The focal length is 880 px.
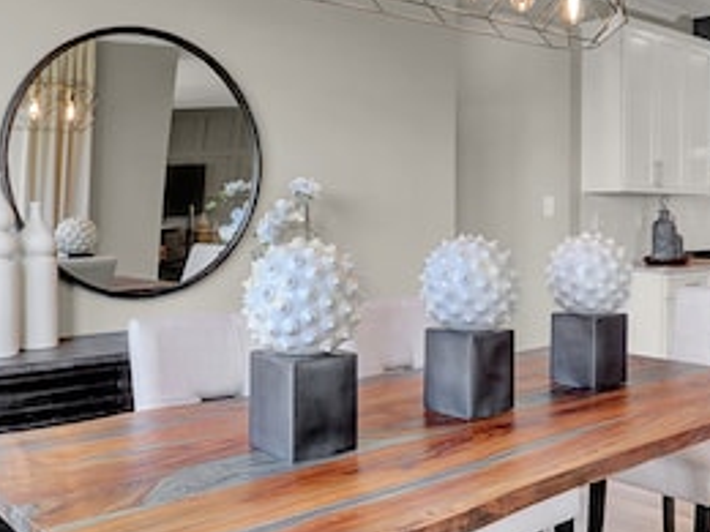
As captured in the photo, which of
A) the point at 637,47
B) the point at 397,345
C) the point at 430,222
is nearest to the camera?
the point at 397,345

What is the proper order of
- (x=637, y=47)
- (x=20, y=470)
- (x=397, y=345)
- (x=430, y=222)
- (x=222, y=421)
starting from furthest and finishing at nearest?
(x=637, y=47), (x=430, y=222), (x=397, y=345), (x=222, y=421), (x=20, y=470)

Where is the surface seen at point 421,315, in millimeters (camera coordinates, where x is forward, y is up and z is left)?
(2729, -150, -215)

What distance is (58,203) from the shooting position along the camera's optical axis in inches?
134

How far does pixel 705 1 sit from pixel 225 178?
3769 millimetres

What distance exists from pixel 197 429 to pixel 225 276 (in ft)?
6.84

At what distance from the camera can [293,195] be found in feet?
12.8

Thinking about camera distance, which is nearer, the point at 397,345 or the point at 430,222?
the point at 397,345

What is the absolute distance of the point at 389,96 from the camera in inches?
169

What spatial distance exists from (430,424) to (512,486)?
1.39 feet

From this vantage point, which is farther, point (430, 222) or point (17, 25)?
point (430, 222)

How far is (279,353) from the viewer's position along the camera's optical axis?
5.29 feet

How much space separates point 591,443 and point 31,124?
2.48m

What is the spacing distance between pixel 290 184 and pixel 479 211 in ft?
5.80

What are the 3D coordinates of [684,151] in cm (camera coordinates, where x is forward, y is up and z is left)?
(576, 79, -226)

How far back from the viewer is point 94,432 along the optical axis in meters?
1.80

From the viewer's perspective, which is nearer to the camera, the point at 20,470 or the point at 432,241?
the point at 20,470

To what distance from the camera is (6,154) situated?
10.7 feet

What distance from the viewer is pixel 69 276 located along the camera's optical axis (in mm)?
3460

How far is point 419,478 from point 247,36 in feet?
9.06

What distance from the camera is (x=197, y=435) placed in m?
1.76

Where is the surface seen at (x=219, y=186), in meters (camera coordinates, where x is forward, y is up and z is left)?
(3.79, 0.34, 0.56)

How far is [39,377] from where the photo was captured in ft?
10.1
